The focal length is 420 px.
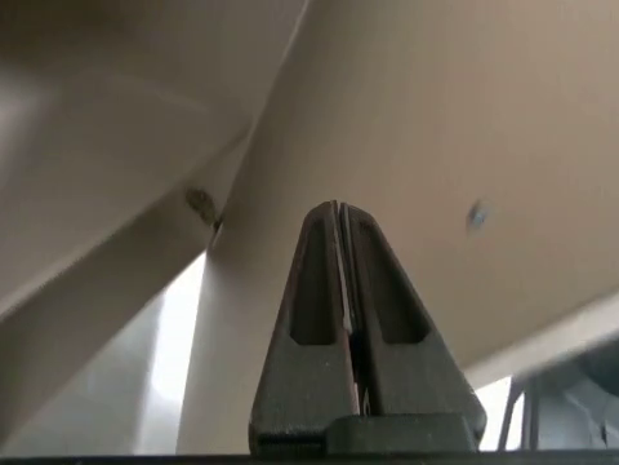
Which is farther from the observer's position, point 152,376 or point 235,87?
point 152,376

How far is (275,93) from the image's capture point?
0.501 metres

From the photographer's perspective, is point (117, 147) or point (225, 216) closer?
point (117, 147)

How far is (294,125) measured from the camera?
0.466m

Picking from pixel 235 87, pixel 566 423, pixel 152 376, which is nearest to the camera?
pixel 566 423

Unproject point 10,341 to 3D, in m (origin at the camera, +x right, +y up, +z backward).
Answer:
(-0.363, -0.132, -0.502)

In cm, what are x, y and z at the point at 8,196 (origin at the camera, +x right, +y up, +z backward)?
(-24.0, 2.8, -33.0)

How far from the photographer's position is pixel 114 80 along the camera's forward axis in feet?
1.495

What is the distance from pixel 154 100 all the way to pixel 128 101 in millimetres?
29

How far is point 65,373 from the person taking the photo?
1.695 ft

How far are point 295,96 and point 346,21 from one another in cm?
9.4

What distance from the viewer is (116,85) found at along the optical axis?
452 mm

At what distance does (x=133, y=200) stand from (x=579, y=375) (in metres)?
0.463

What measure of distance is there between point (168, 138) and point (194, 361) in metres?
0.377

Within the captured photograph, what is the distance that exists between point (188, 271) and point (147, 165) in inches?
14.87

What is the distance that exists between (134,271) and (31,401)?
20.5cm

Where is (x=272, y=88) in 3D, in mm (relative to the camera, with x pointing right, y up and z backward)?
(-44, 171, -502)

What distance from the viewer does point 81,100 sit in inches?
16.56

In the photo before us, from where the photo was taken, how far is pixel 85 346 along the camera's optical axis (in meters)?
0.543

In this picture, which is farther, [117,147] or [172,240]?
[172,240]

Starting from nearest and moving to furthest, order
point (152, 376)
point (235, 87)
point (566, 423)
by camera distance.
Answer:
1. point (566, 423)
2. point (235, 87)
3. point (152, 376)

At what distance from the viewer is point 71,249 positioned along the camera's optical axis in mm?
327

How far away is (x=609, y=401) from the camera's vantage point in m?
0.405
